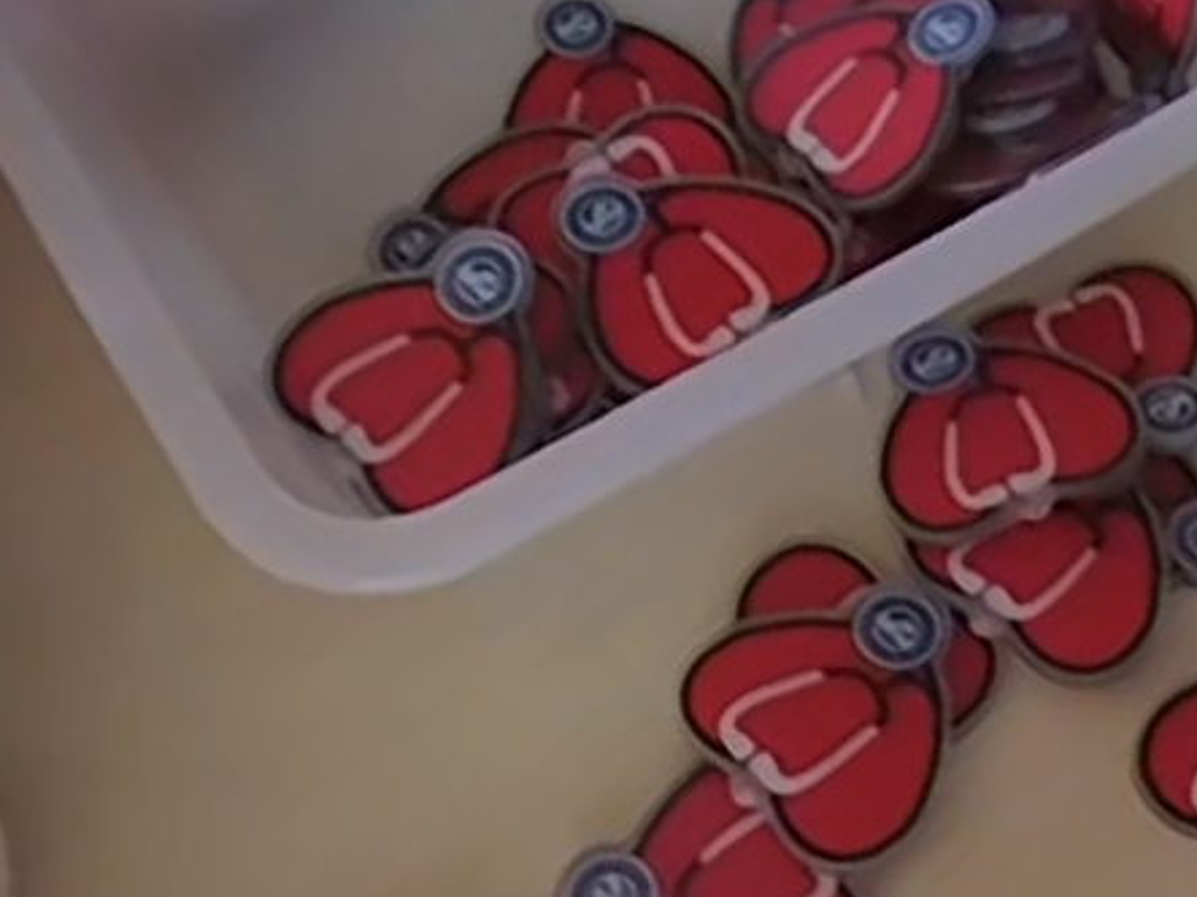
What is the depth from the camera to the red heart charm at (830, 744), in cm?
32.7
